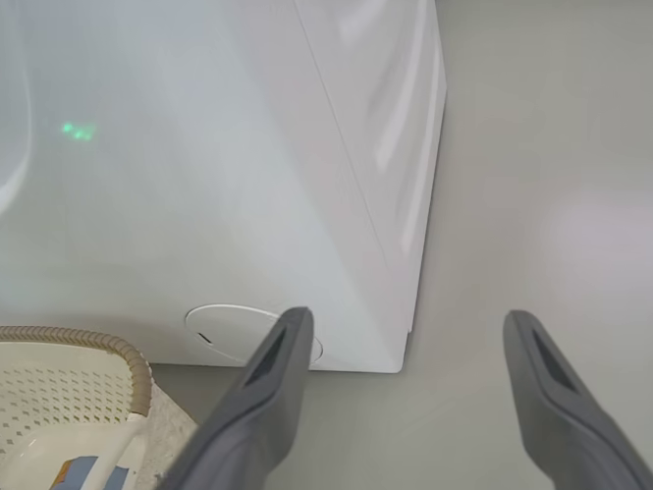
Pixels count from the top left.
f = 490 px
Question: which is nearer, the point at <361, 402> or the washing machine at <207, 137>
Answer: the washing machine at <207, 137>

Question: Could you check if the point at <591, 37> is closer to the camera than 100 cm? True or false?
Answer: true

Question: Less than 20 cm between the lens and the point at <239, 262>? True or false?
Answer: false

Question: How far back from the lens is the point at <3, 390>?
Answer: about 45.1 cm

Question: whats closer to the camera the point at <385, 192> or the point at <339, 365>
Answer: the point at <385, 192>

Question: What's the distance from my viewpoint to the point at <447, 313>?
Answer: about 42.0 cm

